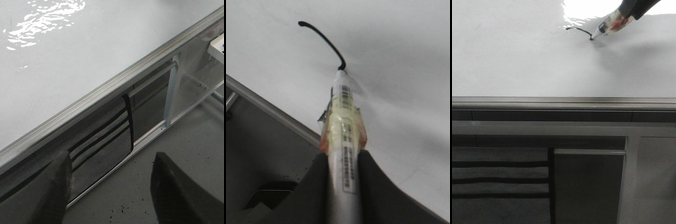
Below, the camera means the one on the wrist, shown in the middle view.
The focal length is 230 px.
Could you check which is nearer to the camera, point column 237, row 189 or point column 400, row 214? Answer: Point column 400, row 214
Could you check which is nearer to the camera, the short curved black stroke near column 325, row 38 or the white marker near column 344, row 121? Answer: The white marker
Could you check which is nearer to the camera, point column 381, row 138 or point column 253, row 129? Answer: Point column 381, row 138
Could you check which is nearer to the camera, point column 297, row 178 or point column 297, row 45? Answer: Point column 297, row 45
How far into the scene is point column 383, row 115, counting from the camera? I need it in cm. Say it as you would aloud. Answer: Eighteen centimetres
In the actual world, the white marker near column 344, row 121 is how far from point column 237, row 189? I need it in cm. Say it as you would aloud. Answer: One hundred twenty centimetres
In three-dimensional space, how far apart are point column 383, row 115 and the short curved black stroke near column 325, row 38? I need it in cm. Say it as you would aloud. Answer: Seven centimetres
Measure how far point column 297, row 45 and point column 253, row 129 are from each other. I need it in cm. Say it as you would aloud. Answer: One hundred nine centimetres
